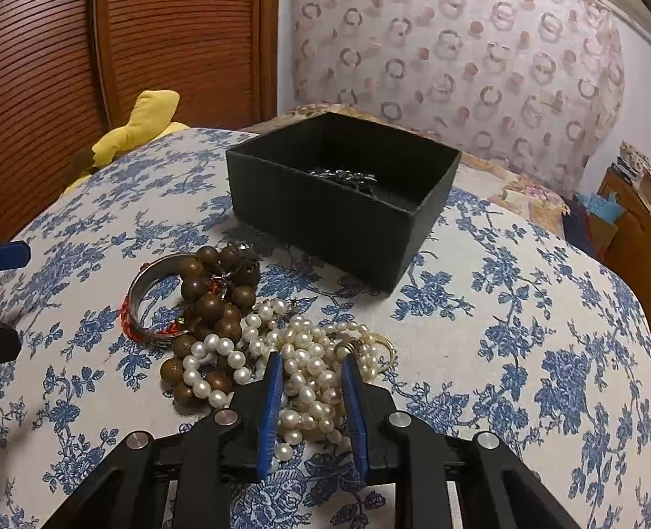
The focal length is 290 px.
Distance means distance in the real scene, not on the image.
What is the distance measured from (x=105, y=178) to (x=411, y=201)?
35.3 cm

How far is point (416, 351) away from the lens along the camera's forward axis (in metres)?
0.142

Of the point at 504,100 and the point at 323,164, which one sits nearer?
the point at 323,164

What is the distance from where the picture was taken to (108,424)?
3.81 inches

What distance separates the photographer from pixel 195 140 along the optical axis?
34.4 centimetres

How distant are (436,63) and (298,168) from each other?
73.94 inches

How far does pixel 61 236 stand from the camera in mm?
197

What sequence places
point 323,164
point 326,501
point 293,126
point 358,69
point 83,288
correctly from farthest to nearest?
1. point 358,69
2. point 323,164
3. point 293,126
4. point 83,288
5. point 326,501

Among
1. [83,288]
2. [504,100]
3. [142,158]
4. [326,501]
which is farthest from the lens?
[504,100]

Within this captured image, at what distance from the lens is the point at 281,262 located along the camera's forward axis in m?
0.183

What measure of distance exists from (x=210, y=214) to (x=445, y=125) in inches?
77.38

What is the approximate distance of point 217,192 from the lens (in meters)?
0.242

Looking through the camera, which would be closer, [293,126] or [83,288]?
[83,288]

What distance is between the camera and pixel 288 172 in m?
0.155

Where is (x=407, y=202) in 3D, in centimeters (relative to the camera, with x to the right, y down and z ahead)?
(7.1, -5.5, 24.5)

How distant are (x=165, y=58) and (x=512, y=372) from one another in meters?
1.092

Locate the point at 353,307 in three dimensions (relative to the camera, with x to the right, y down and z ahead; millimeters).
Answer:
(16, 23, 161)

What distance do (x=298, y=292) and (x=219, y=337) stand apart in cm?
5.7

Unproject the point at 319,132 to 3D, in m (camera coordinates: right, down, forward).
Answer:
(-0.005, -0.120, 0.247)

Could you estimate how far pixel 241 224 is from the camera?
8.23 inches

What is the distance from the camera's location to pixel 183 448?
2.37 inches

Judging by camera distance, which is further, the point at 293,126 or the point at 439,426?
the point at 293,126

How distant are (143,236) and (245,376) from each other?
153 millimetres
